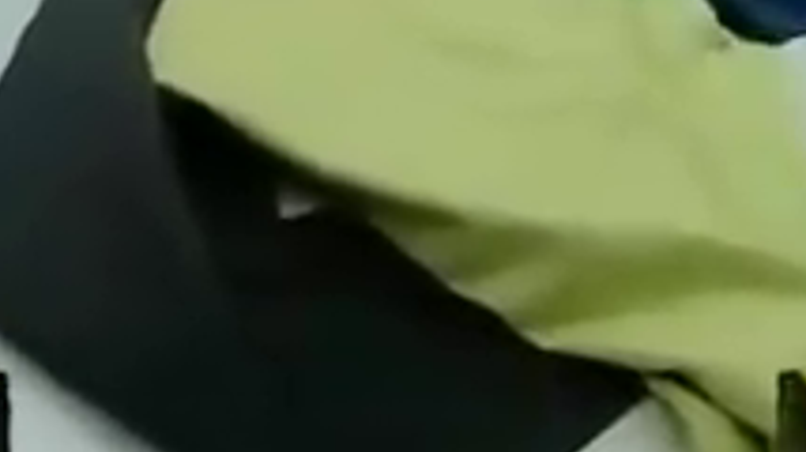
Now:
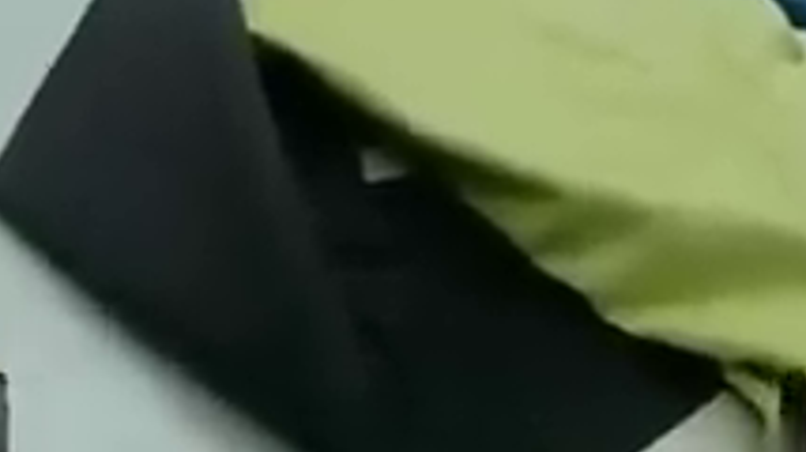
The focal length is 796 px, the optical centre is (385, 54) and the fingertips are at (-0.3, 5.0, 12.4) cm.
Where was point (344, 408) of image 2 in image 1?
[248, 441]
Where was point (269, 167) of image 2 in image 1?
[169, 210]
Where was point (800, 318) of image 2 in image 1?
[724, 323]
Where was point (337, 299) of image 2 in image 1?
[248, 337]
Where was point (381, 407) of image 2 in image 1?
[286, 437]
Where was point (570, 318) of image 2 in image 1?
[485, 337]
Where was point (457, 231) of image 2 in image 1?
[369, 259]
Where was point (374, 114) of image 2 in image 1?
[282, 156]
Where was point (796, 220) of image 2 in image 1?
[716, 225]
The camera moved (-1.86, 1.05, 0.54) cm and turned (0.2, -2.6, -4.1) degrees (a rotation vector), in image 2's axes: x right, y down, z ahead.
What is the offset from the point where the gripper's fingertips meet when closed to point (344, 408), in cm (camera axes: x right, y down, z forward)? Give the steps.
Same point in image 1: (248, 441)
Lens distortion: too large to triangulate
Depth: about 15.8 cm
Right of the camera: about -0.9 cm
Down from the camera: about 7.6 cm
Offset = (right, down, depth) - fingertips = (-0.9, 7.6, 15.8) - (-0.3, 5.0, 12.4) = (-0.6, 2.6, 3.4) cm
Between the fingers? no
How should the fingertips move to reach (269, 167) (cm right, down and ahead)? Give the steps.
Same point in image 1: (169, 210)
Lens distortion: too large to triangulate
Depth: about 20.7 cm
Right of the camera = (x - centre x) * depth / focal length = (269 - 385) * 20.7 / 796 = -3.0 cm
Down from the camera = (y - centre y) * depth / focal length = (167 - 54) * 20.7 / 796 = 2.9 cm
Offset = (right, down, depth) - fingertips = (-3.0, 2.9, 20.7) - (-0.3, 5.0, 12.4) = (-2.7, -2.1, 8.3) cm
Between the fingers? no
